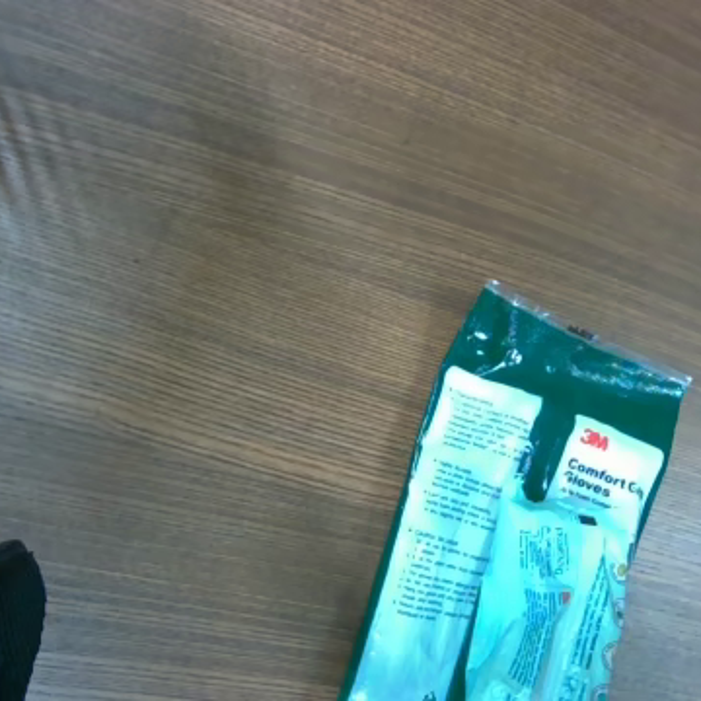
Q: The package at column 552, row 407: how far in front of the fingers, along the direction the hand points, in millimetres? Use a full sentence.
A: In the gripper's forward direction, the gap from the tips to the package at column 552, row 407 measures 201 mm.
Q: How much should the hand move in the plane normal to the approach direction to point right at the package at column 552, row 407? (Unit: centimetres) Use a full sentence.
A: The alignment correction needed for the package at column 552, row 407 in the gripper's frame is 7.5 cm right and 9.1 cm down.
